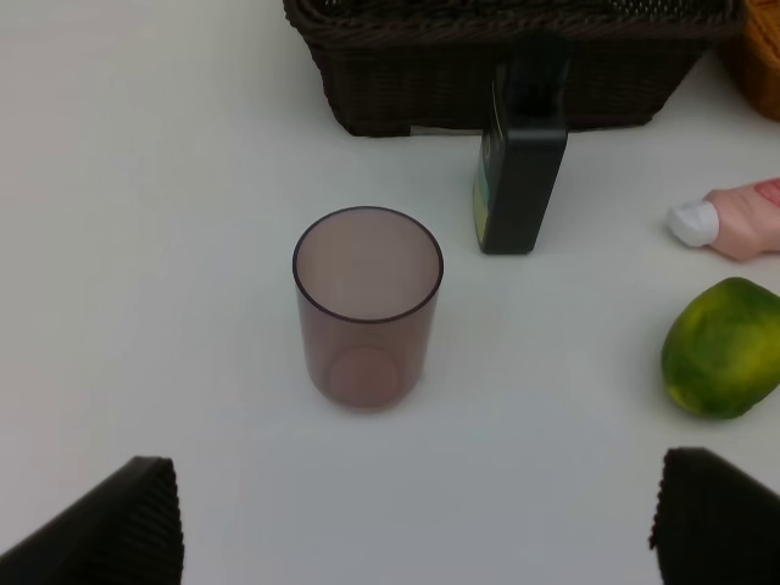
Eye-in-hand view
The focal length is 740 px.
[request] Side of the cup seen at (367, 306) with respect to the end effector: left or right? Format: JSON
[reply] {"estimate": "left"}
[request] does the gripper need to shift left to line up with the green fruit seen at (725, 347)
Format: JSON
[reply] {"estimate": false}
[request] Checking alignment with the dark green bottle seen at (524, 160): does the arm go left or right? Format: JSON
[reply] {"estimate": "right"}
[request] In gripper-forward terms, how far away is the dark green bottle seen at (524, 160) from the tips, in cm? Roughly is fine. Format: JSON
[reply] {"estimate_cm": 32}
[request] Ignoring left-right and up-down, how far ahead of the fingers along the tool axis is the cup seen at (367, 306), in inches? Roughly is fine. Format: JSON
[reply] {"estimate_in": 11}
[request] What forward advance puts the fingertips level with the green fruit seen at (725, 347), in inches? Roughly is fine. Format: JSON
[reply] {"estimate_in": 10}
